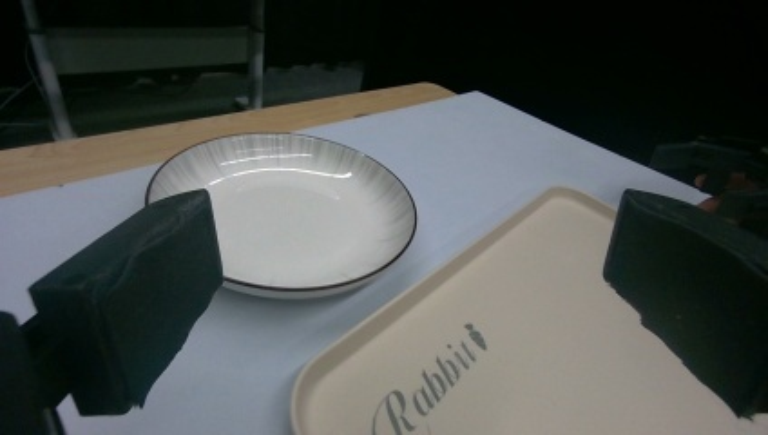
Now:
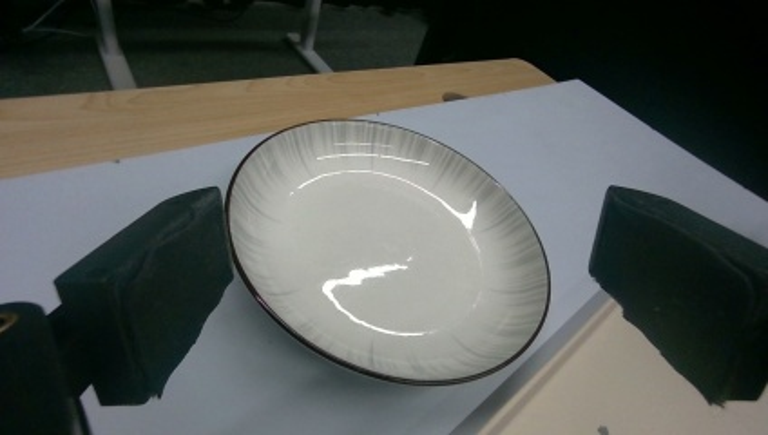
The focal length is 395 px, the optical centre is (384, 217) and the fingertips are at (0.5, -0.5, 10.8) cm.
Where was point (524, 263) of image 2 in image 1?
[401, 218]
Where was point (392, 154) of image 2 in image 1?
[294, 155]
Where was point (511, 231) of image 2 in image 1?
[393, 197]
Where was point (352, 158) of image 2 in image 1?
[260, 160]
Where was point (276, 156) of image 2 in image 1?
[192, 163]
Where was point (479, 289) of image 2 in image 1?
[367, 241]
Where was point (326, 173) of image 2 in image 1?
[238, 172]
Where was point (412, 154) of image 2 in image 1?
[311, 153]
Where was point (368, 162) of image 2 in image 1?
[274, 162]
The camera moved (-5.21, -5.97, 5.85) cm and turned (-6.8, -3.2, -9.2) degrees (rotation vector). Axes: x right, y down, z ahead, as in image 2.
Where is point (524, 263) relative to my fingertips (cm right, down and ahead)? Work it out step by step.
In image 1: (401, 218)
Lens distortion: small
Corrected for the turn = (401, 218) rotated by (6.8, 3.2, 9.2) degrees = (427, 176)
Shift in x = 427 - 524 = -97 px
Pixels from centre = 427 - 384 = 43 px
Depth = (focal length × move right - pixels from centre × move ahead) / shift = (395 × (-5.21) - 43 × 5.85) / (-97) = (-2057.95 - 251.55) / (-97) = -2309.5 / (-97) = 23.8 cm
Right of the camera = (x - centre x) × depth / focal length = (524 - 384) × 23.8 / 395 = 8.4 cm
Down from the camera = (y - centre y) × depth / focal length = (263 - 217) × 23.8 / 395 = 2.8 cm
From the fingertips = (right, down, depth) - fingertips = (8.4, 2.8, 23.8) - (0.5, -0.5, 10.8) = (7.9, 3.3, 13.0) cm
Is that point where the fingertips would close? no
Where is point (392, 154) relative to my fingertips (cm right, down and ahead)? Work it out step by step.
In image 1: (294, 155)
Lens distortion: small
Corrected for the turn = (294, 155) rotated by (6.8, 3.2, 9.2) degrees = (330, 95)
Shift in x = 330 - 392 = -62 px
Pixels from centre = 330 - 384 = -54 px
Depth = (focal length × move right - pixels from centre × move ahead) / shift = (395 × (-5.21) - (-54) × 5.85) / (-62) = (-2057.95 - (-315.9)) / (-62) = -1742.05 / (-62) = 28.1 cm
Right of the camera = (x - centre x) × depth / focal length = (392 - 384) × 28.1 / 395 = 0.6 cm
Down from the camera = (y - centre y) × depth / focal length = (154 - 217) × 28.1 / 395 = -4.5 cm
From the fingertips = (right, down, depth) - fingertips = (0.6, -4.5, 28.1) - (0.5, -0.5, 10.8) = (0.1, -4.0, 17.3) cm
Is that point where the fingertips would close? no
